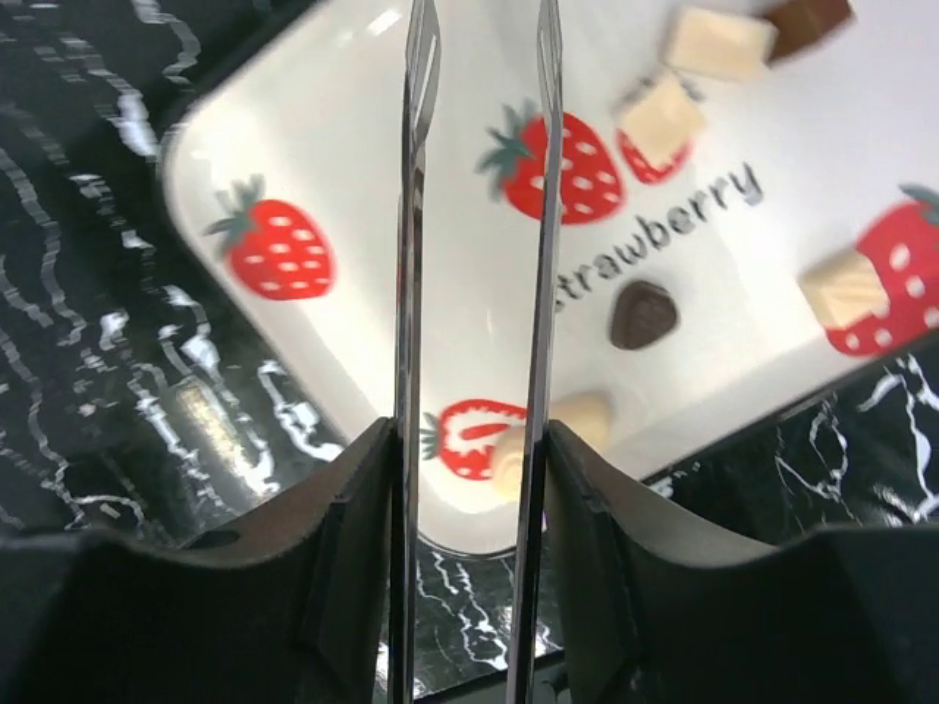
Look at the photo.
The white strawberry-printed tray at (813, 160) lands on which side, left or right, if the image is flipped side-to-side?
left
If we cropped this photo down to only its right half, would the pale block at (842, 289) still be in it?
yes
